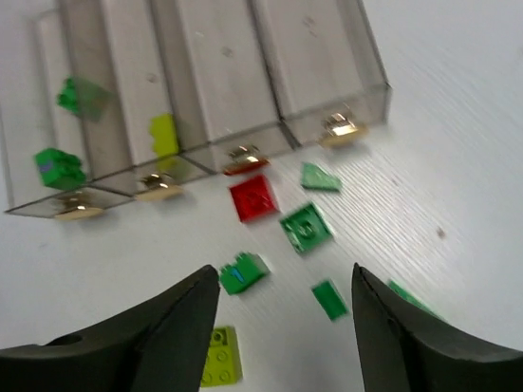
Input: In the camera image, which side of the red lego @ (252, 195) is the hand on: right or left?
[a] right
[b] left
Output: [a] right
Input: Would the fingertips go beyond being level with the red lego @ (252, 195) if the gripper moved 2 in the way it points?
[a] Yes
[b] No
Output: [b] No
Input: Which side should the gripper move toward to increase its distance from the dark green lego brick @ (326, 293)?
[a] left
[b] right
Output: [a] left
